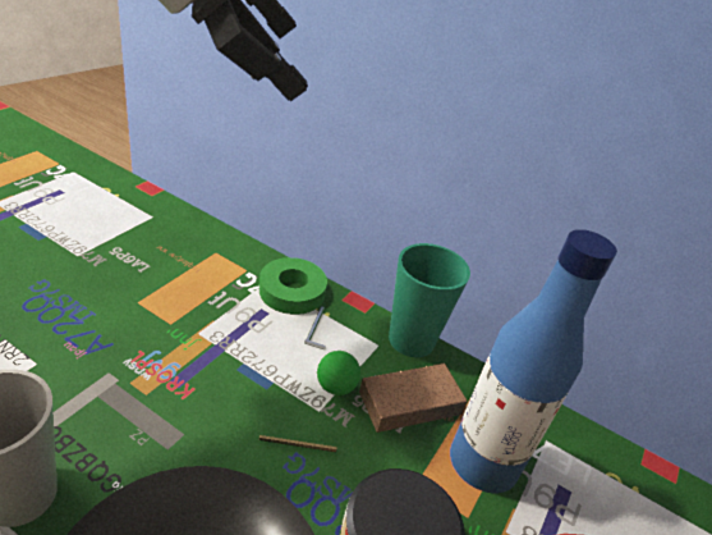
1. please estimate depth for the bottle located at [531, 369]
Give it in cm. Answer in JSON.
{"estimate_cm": 39.9}
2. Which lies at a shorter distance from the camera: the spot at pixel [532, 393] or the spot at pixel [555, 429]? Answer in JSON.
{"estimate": "spot at pixel [532, 393]"}
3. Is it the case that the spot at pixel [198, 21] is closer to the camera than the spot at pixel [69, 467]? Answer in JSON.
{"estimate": true}
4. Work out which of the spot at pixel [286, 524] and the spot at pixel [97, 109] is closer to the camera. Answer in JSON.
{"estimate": "spot at pixel [286, 524]"}
